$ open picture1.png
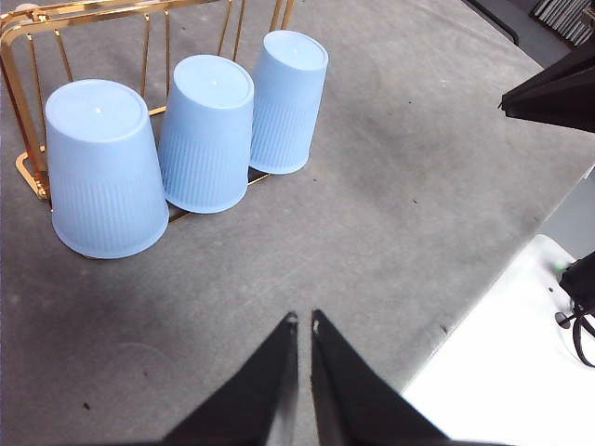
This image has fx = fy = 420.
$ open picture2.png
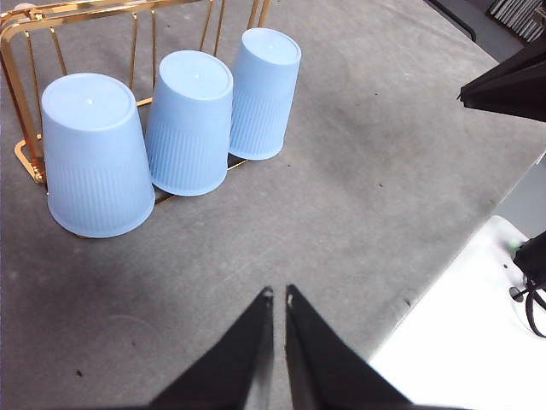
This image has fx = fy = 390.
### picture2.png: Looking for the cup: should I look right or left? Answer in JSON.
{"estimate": "left"}

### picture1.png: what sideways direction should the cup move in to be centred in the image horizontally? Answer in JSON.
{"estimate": "right"}

